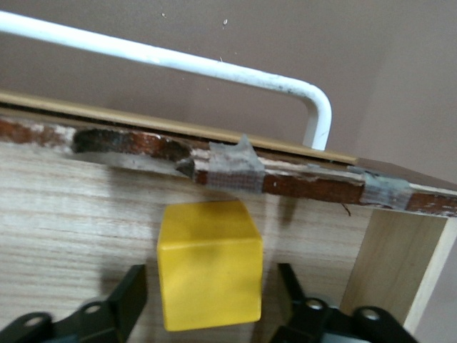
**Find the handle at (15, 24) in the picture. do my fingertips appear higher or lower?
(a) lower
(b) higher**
a

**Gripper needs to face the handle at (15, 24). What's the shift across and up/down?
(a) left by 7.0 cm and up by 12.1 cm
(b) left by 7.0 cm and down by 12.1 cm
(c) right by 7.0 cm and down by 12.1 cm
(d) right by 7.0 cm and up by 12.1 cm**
a

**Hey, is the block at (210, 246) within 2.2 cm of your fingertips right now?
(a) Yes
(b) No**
b

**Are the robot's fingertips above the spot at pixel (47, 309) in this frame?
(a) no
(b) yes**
b

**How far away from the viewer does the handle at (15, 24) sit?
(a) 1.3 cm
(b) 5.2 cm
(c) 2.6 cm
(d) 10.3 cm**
d

